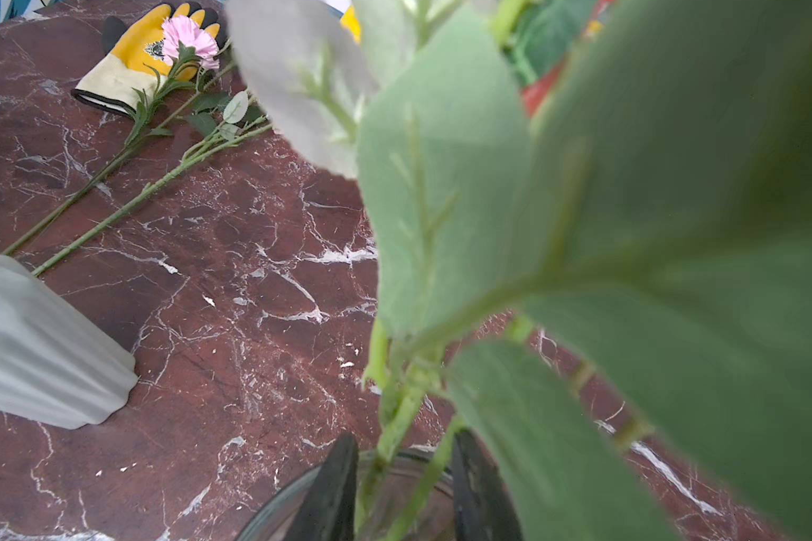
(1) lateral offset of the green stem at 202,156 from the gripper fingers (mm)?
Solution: left: 237 millimeters
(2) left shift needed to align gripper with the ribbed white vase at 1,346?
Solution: yes
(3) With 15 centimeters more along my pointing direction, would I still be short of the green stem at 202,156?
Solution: yes
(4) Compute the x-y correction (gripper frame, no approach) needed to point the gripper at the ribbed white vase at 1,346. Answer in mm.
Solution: left: 198 millimeters and down: 31 millimeters
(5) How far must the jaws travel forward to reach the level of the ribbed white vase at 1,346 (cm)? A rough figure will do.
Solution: 7 centimeters
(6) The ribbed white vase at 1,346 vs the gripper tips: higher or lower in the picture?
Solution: higher
